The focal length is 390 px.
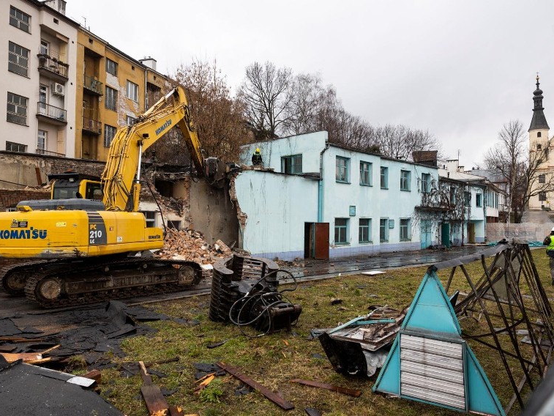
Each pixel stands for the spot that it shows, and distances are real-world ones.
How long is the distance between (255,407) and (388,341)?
1.94 meters

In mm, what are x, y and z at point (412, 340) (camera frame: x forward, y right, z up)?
(4491, 1536, -1501)

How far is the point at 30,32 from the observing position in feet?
86.2

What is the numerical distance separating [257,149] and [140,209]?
28.5 ft

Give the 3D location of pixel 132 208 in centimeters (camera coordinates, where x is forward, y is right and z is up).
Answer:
(1115, -416, -1)

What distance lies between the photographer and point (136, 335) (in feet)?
23.2

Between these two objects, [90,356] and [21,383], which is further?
[90,356]

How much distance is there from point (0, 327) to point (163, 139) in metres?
20.3

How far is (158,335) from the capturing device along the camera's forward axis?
7150mm

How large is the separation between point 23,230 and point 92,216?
1509 mm

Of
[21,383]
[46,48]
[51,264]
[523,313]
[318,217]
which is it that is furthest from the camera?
[46,48]

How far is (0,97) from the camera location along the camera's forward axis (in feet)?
79.1

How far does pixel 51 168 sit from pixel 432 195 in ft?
86.9

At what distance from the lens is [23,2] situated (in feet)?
84.2

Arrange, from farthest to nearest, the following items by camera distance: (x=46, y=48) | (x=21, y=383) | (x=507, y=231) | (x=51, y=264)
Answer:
(x=507, y=231) > (x=46, y=48) > (x=51, y=264) > (x=21, y=383)

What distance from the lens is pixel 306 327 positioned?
7.73 m

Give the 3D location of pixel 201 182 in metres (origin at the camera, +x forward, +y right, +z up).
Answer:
(18.65, -3.61, 1.21)

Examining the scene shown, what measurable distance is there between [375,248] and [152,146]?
1615cm

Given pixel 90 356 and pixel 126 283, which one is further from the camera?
pixel 126 283

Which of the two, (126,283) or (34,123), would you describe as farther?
(34,123)

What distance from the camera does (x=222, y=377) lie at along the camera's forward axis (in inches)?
210

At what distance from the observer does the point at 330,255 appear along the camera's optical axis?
23.0 meters

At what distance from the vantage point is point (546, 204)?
77.1 m
